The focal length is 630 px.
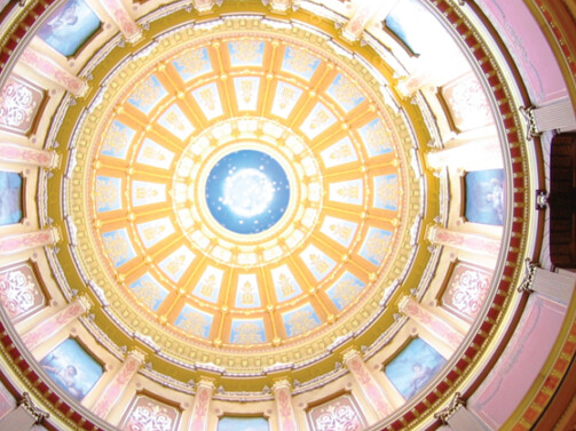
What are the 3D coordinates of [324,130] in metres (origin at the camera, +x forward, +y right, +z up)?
(24.44, 1.36, 3.24)

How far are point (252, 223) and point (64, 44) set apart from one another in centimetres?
1127

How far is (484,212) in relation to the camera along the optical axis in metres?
17.8

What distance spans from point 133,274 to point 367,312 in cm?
864

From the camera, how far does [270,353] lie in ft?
73.9

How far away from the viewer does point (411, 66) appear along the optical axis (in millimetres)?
18296

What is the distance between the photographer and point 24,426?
1416 centimetres

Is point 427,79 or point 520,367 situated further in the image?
point 427,79

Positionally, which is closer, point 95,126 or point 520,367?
point 520,367

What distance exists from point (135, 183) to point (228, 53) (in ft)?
19.9

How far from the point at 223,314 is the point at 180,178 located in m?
5.74

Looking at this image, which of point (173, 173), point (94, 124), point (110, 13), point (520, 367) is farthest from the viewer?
point (173, 173)

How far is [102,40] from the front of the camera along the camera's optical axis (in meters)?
18.1

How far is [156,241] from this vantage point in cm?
2467

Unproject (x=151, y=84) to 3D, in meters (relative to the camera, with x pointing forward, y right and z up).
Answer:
(22.13, -4.84, 4.65)

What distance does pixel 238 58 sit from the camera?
2271 centimetres

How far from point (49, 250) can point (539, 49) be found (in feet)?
48.2

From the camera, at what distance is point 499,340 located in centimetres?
1511

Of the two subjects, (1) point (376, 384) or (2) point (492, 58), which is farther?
(1) point (376, 384)

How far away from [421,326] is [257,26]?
35.3 ft

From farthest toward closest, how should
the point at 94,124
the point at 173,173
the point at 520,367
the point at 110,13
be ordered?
the point at 173,173 > the point at 94,124 > the point at 110,13 > the point at 520,367

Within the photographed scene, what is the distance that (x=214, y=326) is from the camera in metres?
23.8

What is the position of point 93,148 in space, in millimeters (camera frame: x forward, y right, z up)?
(21296, -6693, 2317)
